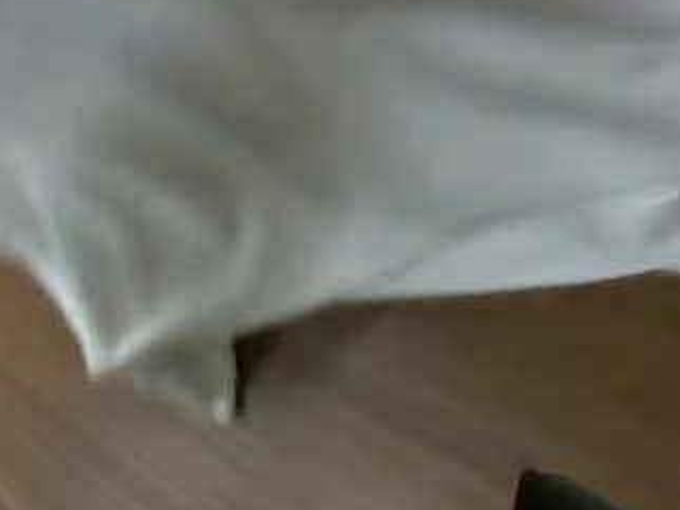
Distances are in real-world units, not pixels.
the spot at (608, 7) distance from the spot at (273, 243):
5 inches
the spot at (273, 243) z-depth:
10 inches
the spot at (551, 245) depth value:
9 inches
